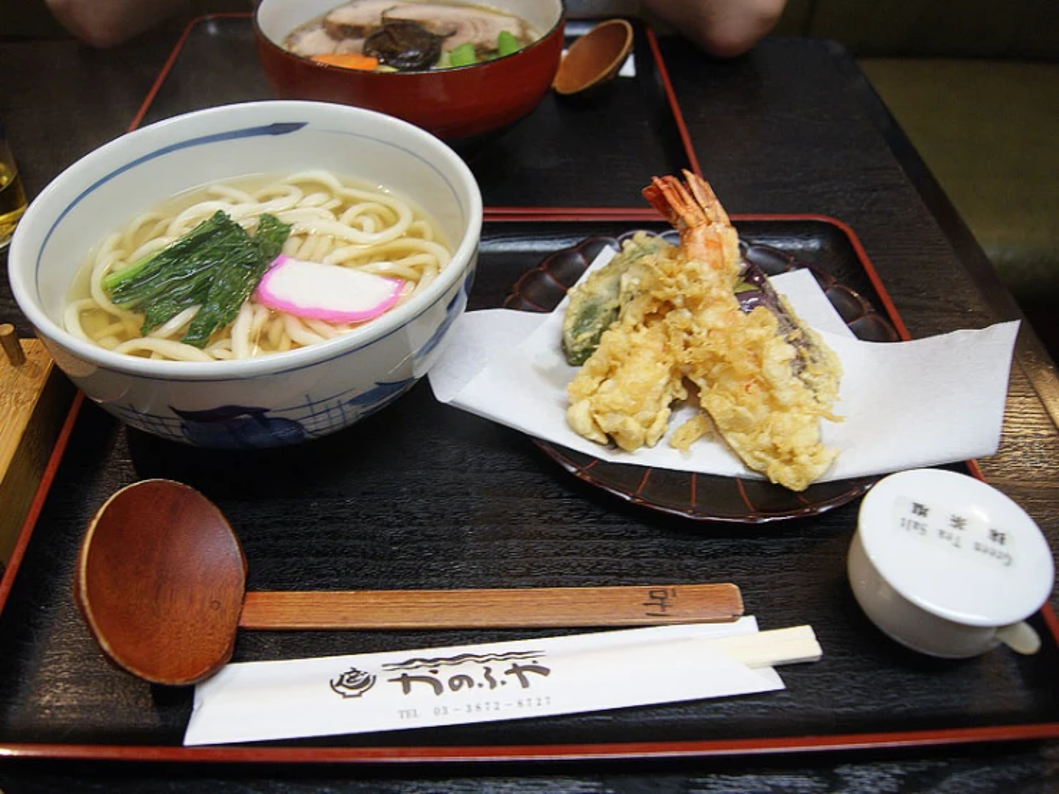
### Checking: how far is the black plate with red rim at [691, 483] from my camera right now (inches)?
17.3 in

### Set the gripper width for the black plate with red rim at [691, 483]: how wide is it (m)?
0.149 m

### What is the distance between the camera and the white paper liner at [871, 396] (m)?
0.471 m

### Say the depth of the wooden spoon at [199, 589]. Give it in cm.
39.3 cm

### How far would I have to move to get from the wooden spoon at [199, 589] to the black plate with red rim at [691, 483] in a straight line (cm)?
18.6 cm

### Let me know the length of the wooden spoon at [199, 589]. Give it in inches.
9.1 in

